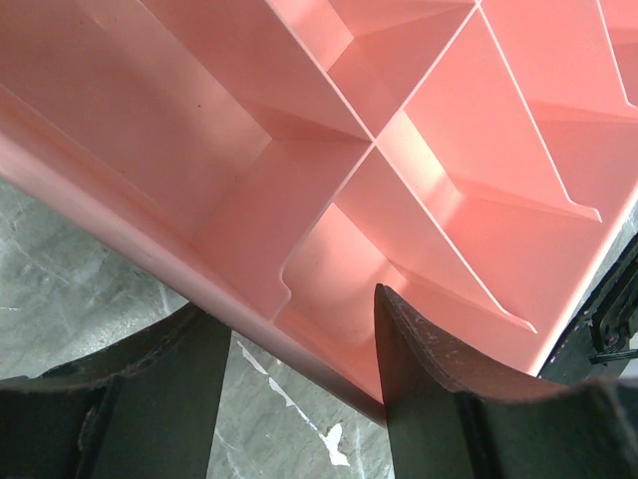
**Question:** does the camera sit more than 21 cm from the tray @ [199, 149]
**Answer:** No

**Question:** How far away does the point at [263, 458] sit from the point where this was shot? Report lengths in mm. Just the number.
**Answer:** 214

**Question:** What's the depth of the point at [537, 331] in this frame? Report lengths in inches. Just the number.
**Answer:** 6.9

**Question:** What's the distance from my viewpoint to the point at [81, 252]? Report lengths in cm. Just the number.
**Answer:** 15.1

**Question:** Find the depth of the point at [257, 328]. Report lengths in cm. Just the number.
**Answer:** 10.3

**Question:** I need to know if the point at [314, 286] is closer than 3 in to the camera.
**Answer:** No

